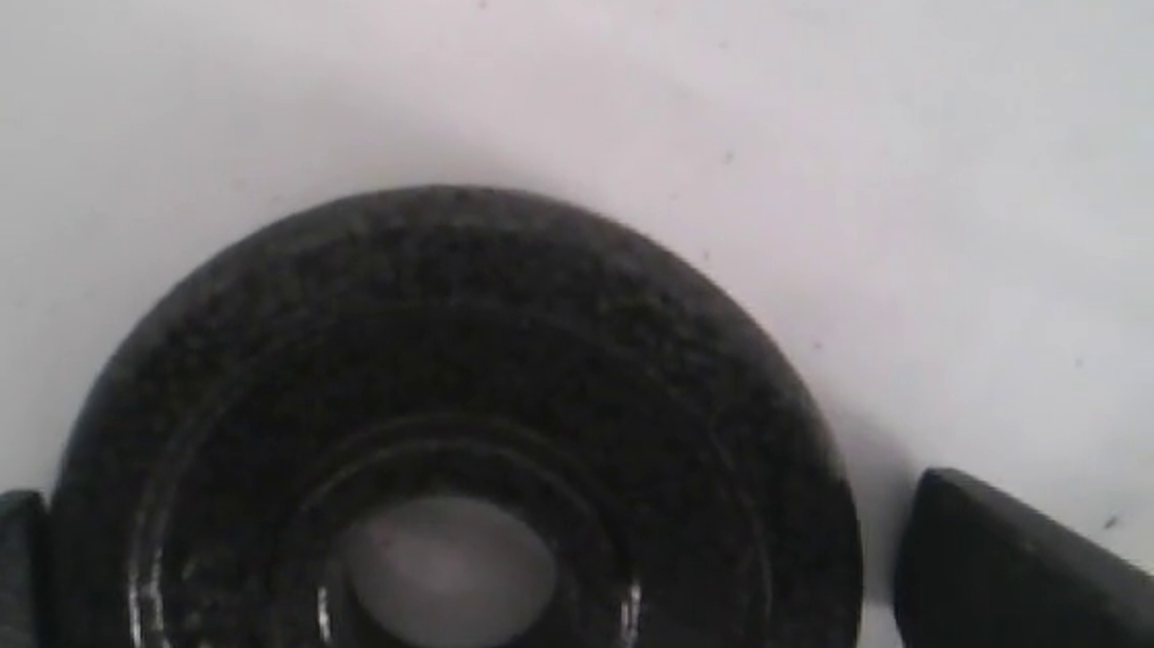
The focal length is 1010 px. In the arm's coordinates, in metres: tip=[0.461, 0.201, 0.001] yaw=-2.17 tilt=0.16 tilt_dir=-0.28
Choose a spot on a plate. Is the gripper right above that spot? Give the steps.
Plate: at (659, 446)
Where the gripper would land: (484, 548)
Error right in the image: about 0.018 m
Error up in the image: about 0.017 m
Image right, in the arm's axes = (cos(yaw), sin(yaw)) = (cos(-2.17), sin(-2.17)) = (-0.564, -0.826)
Image up, in the arm's axes = (-sin(yaw), cos(yaw)) = (0.826, -0.564)
Move = error right * image right + error up * image up = 0.018 * (-0.564, -0.826) + 0.017 * (0.826, -0.564) = (0.004, -0.024) m
Goal = tip + move = (0.461, 0.201) + (0.004, -0.024) = (0.465, 0.177) m
Length of the move = sqrt(0.004^2 + (-0.024)^2) = 0.024 m
Lined up (within 0.02 m)? 0.024 >= 0.02, so no
